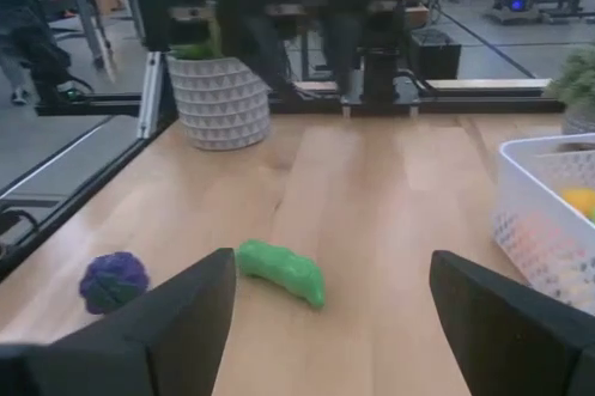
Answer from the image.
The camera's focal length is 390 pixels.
[request] you're the gripper. is the green toy vegetable @ [266, 261] less than 90 millimetres from your fingertips?
(A) Yes (B) No
[reply] (B) No
